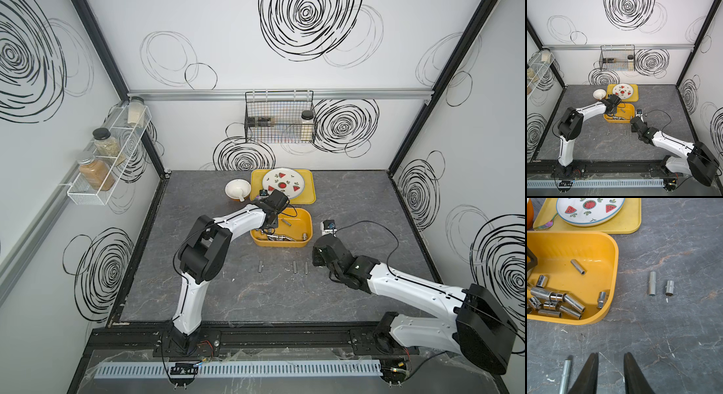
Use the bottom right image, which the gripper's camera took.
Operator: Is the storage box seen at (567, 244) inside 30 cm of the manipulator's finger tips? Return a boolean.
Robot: True
